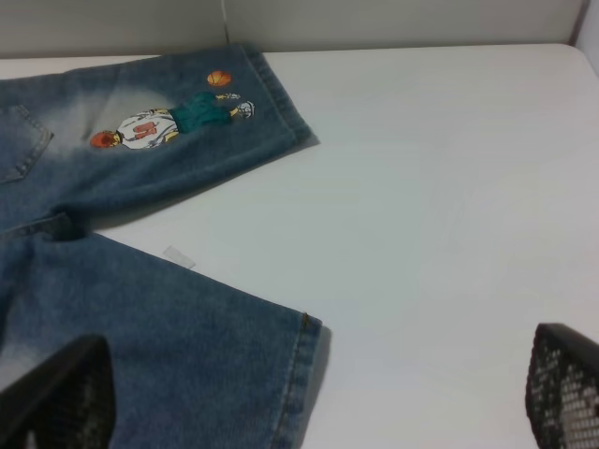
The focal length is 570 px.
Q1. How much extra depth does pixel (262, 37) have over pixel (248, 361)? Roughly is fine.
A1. Roughly 11 inches

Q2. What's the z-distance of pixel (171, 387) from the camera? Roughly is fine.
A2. Roughly 16 inches

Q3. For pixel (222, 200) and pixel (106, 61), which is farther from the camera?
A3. Pixel (106, 61)

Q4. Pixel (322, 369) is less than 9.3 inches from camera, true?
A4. No

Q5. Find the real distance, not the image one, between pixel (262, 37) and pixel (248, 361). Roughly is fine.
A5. Roughly 17 inches

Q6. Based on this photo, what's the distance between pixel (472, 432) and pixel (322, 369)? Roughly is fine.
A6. Roughly 4 inches

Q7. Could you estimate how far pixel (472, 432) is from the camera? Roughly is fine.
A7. Roughly 15 inches

